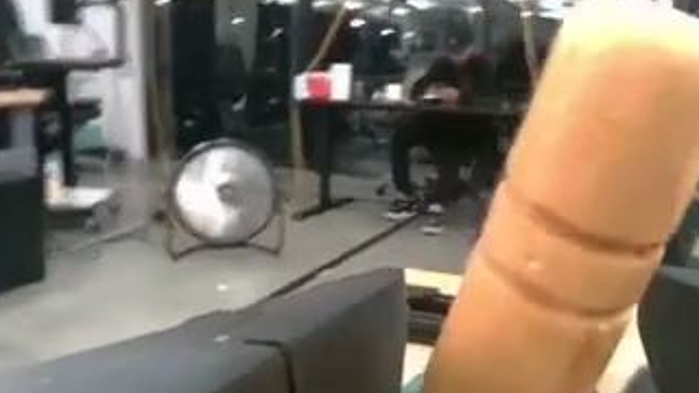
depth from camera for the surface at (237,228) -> roughly 379 cm
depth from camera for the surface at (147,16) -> roughly 521 cm
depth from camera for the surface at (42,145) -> roughly 404 cm
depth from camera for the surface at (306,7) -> roughly 486 cm
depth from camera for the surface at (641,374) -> roughly 21 cm
